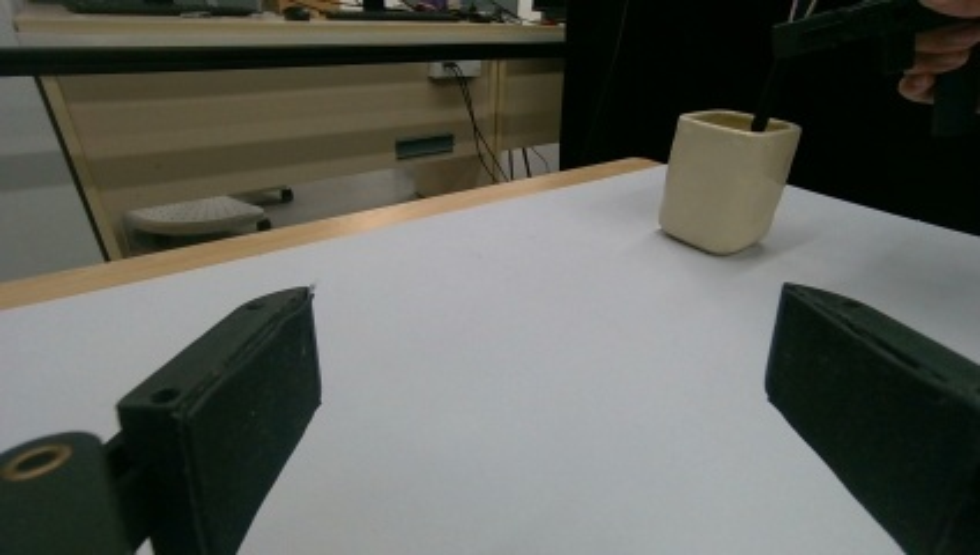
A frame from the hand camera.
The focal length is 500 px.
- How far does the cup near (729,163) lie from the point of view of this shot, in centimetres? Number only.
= 39.9
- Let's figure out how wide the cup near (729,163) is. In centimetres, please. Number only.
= 9.5
